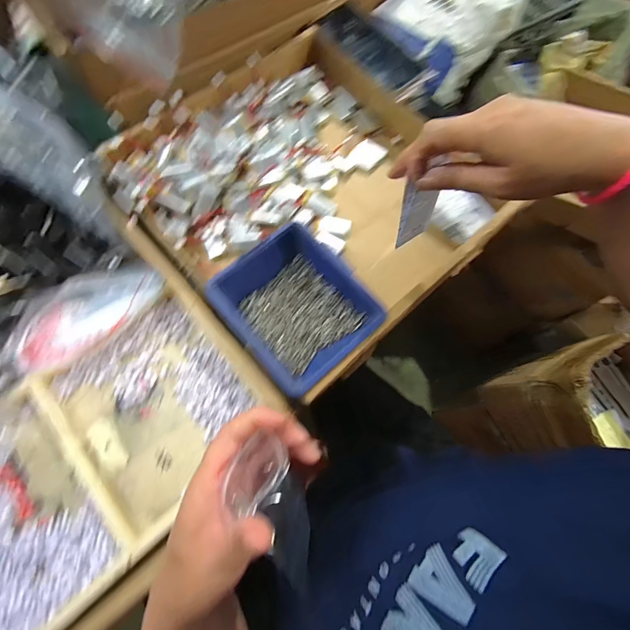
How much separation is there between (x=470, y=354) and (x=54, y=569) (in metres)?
0.988

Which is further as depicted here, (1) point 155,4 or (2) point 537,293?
(2) point 537,293

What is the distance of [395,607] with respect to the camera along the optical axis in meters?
0.191

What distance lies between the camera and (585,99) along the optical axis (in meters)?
0.745

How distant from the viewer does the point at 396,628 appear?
7.14 inches

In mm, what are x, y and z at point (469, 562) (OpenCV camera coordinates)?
(86, 138, 182)

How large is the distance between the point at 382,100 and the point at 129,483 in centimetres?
52.9

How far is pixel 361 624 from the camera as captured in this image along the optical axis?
0.649 ft

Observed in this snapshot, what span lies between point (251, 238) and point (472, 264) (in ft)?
2.220

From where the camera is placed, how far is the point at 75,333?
324 millimetres

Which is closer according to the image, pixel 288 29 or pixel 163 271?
pixel 163 271

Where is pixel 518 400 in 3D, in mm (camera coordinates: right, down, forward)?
(393, 164, 622)

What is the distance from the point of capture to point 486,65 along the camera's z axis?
3.621ft

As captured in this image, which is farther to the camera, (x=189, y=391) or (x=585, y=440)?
(x=585, y=440)

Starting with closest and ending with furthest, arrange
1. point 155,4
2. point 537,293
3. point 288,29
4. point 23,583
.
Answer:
point 23,583
point 155,4
point 288,29
point 537,293

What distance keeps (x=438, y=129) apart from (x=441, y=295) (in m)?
0.801

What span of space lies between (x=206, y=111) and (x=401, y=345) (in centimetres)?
87.7

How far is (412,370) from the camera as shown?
3.549 feet

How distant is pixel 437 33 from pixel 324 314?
1048 millimetres

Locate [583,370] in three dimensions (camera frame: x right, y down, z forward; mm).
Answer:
(423, 87, 506)

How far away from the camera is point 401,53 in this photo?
0.954 metres

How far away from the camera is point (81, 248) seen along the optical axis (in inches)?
12.66

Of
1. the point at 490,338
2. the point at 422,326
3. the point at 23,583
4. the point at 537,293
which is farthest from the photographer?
the point at 422,326
